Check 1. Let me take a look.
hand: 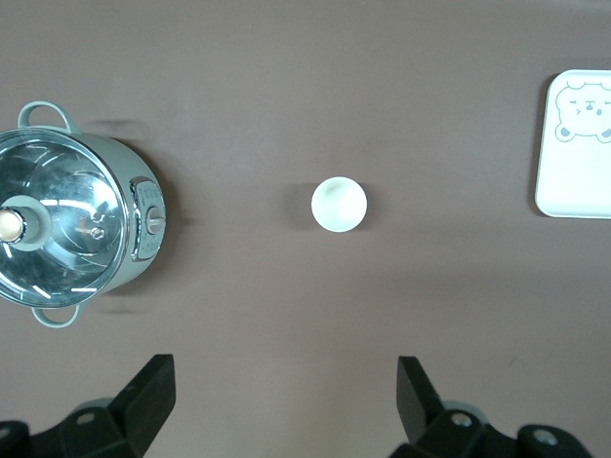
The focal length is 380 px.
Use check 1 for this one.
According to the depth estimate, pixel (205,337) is 0.65 m from the camera.
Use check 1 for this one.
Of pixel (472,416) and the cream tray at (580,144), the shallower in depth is pixel (472,416).
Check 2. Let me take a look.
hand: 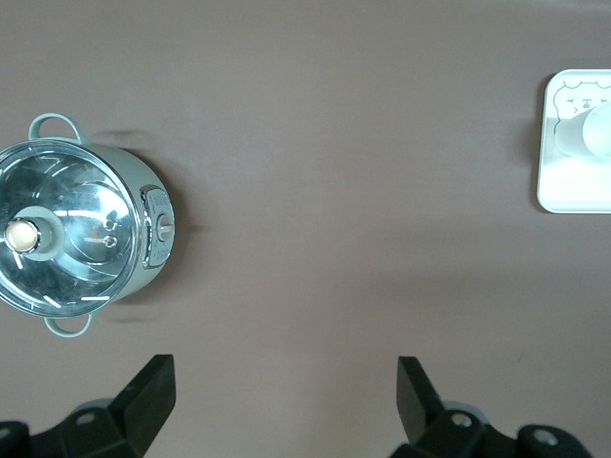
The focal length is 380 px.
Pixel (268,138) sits 0.61 m from the camera.
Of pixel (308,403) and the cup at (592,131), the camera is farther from pixel (308,403).
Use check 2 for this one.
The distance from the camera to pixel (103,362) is 0.67 m.
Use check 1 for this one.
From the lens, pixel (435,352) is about 0.63 m away.
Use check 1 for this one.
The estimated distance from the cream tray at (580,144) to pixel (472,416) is 0.62 m.
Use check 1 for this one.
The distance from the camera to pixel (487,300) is 0.62 m.
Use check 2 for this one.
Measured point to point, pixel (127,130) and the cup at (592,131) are 0.69 m apart.
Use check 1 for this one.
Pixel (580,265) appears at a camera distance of 0.60 m.
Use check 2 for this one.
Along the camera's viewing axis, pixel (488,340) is 0.63 m out.
